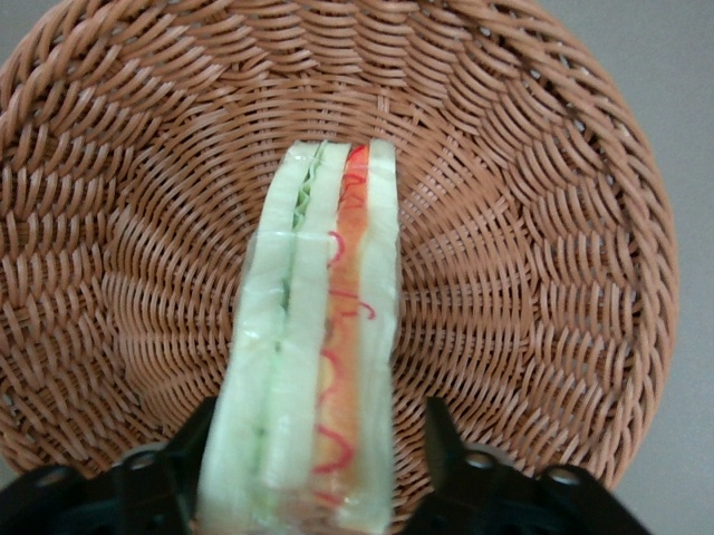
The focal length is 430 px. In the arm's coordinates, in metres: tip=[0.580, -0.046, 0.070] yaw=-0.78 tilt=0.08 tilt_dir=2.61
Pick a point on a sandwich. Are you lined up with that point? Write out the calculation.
Sandwich: at (318, 368)
Where the gripper would land: (328, 411)
Gap right in the picture ≈ 0.004 m
Gap up in the picture ≈ 0.034 m
Picture right, in the arm's axes = (cos(yaw), sin(yaw)) = (cos(-0.78), sin(-0.78)) = (0.711, -0.703)
Picture up, in the arm's axes = (-sin(yaw), cos(yaw)) = (0.703, 0.711)
Move = gap right · picture right + gap up · picture up = 0.004 · (0.711, -0.703) + 0.034 · (0.703, 0.711) = (0.027, 0.021) m
Goal = tip + move = (0.580, -0.046) + (0.027, 0.021) = (0.607, -0.025) m
Length of the move = √(0.027² + 0.021²) = 0.034 m
Lined up (within 0.02 m)? 0.034 ≥ 0.02, so no
